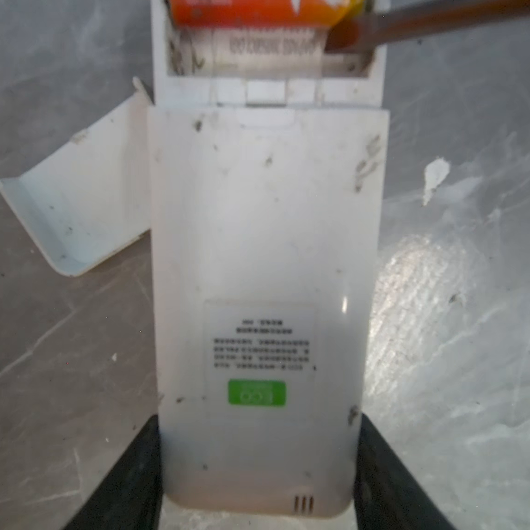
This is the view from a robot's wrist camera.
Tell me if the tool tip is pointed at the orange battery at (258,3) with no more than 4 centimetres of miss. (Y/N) N.
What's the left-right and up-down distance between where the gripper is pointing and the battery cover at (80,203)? Left by 6.0 centimetres, then up by 5.4 centimetres.
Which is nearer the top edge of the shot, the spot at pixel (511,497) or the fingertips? The fingertips.
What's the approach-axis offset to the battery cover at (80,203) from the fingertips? 4.3 centimetres.
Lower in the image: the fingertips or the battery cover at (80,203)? The fingertips.
